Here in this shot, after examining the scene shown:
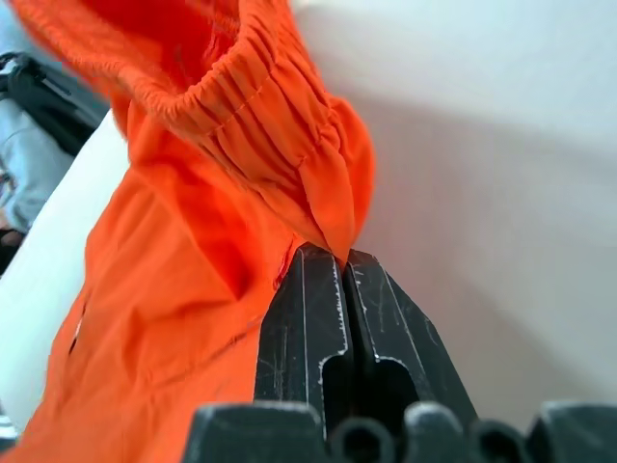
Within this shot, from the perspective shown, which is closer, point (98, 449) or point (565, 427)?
point (565, 427)

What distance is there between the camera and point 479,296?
0.11 metres

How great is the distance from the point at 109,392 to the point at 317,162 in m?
0.18

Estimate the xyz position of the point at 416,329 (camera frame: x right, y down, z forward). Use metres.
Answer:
(0.019, 0.017, 0.064)

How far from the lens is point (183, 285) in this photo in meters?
0.18

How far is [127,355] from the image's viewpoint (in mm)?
190

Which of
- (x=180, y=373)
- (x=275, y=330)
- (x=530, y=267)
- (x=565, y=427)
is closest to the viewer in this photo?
(x=565, y=427)

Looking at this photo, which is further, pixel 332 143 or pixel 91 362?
pixel 91 362

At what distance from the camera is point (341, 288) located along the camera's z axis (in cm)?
6.9

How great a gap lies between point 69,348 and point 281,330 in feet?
0.76

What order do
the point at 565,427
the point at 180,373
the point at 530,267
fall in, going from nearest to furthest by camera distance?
1. the point at 565,427
2. the point at 530,267
3. the point at 180,373

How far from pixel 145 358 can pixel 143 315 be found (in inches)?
0.82

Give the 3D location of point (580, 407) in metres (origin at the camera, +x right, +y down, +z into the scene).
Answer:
(0.034, 0.022, 0.046)

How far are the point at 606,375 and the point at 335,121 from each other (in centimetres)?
8.4

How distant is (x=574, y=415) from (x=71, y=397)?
0.25m

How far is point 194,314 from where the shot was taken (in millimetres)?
172

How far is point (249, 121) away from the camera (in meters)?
0.07

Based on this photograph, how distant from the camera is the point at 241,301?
155mm

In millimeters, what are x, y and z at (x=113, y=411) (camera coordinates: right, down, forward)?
(-94, 90, 184)

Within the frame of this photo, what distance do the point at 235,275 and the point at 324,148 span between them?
94 mm

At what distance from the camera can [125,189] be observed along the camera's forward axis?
0.888 ft

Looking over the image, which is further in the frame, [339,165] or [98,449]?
[98,449]

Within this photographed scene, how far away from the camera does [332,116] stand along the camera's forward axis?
0.08 meters
